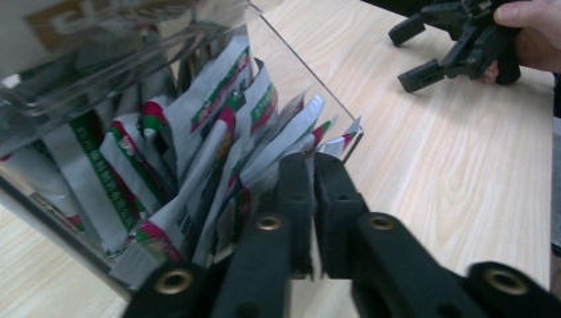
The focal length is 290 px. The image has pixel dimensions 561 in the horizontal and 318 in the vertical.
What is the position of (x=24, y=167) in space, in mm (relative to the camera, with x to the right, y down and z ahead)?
(-86, 3, 95)

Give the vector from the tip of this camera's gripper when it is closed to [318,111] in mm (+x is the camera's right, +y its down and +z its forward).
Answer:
(9, -30, 33)

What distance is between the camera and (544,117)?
0.306m

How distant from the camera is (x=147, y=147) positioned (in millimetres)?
104

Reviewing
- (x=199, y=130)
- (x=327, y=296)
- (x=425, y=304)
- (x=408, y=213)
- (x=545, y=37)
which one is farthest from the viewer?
(x=545, y=37)

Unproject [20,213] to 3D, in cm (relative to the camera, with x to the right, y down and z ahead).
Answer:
(-7.5, 1.6, 8.2)

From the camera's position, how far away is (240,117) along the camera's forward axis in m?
0.119

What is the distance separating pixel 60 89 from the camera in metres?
0.084

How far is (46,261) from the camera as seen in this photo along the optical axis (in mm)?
174

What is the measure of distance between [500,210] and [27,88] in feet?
0.971

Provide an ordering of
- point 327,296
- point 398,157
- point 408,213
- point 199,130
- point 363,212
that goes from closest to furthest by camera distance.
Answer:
point 363,212 < point 199,130 < point 327,296 < point 408,213 < point 398,157

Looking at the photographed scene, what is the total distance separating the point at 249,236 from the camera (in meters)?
0.067

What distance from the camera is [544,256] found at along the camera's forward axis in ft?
0.675

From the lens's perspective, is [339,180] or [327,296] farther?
[327,296]

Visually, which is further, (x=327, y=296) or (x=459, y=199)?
(x=459, y=199)

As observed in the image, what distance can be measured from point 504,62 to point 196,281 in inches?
15.20

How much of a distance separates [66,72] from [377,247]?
107 millimetres

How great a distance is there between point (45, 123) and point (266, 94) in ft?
0.291

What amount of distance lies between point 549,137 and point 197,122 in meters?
0.354

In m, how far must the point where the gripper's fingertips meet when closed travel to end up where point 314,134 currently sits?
0.036

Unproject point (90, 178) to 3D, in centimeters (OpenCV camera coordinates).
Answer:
(-7.4, 0.8, 11.1)

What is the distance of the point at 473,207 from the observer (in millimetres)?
227

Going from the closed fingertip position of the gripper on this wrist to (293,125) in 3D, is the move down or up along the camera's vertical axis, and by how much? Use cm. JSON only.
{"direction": "up", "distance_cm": 2.3}

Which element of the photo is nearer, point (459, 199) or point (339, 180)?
point (339, 180)

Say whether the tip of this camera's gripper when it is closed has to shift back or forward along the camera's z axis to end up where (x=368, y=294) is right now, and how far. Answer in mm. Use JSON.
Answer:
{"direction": "back", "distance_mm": 44}

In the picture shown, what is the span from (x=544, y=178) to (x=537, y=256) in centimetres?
8.6

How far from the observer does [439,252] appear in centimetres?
20.1
